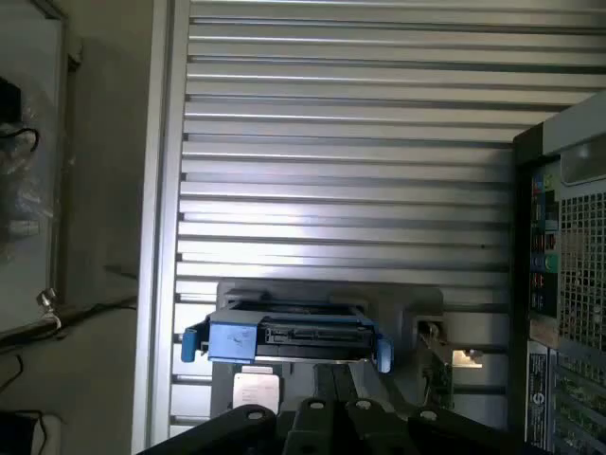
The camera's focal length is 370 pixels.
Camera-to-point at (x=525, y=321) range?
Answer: Around 343 mm.
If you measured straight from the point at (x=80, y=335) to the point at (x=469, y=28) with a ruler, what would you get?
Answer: Best guess: 1324 mm.
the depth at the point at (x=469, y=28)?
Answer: Close to 373 mm.
